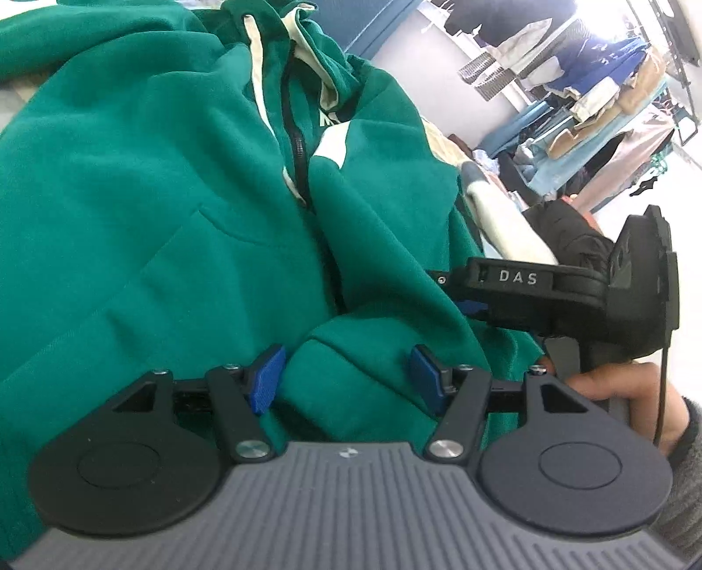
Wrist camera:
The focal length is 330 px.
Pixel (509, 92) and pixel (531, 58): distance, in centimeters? approx 79.9 cm
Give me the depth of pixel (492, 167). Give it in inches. 81.2 in or so.
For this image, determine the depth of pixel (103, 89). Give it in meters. Its depth is about 0.173 m.
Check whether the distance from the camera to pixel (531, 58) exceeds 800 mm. yes
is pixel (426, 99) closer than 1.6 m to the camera no
